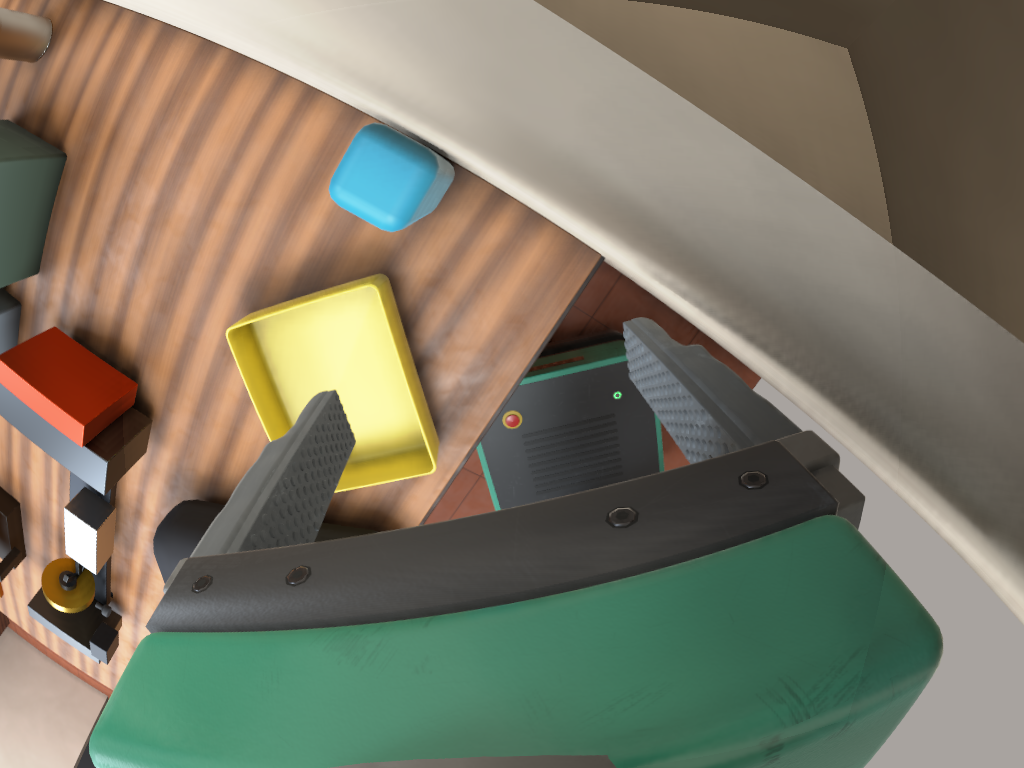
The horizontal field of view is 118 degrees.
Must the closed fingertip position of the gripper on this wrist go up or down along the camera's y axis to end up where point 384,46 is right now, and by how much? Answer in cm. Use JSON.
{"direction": "up", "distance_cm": 3.1}

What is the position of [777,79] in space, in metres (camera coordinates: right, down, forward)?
(0.106, -0.122, 0.152)

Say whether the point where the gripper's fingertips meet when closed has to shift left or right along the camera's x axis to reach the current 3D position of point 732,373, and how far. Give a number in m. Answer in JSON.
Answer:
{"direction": "right", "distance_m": 0.069}

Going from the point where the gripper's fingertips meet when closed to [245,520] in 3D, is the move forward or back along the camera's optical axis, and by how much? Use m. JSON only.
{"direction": "back", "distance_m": 0.078}

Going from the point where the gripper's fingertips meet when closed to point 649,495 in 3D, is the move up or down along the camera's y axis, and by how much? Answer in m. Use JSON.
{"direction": "down", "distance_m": 0.017}

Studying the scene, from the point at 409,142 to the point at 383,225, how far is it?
54 millimetres

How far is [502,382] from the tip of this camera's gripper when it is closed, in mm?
385

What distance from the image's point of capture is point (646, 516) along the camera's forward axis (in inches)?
2.61

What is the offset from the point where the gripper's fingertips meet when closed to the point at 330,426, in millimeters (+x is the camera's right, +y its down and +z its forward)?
(-53, 15, -18)

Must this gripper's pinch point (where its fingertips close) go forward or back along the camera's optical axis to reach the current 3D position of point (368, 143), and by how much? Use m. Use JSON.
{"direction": "forward", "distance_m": 0.079}

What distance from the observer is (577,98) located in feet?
0.079

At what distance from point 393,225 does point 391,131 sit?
0.195ft

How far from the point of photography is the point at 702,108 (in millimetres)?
231

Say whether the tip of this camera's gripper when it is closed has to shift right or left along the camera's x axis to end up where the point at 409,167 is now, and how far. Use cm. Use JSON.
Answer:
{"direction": "left", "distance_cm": 5.0}

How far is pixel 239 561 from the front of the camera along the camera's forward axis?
0.074 m

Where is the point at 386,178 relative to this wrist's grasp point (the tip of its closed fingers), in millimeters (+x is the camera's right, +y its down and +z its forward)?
(-65, -123, 89)

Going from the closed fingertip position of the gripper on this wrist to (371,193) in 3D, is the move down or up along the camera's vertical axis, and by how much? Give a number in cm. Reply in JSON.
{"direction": "up", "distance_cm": 11.5}

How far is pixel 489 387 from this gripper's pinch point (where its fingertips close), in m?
0.386

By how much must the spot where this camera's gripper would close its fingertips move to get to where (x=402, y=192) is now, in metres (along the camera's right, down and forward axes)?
(-0.055, -0.115, 0.093)

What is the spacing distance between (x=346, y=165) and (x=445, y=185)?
14.9cm
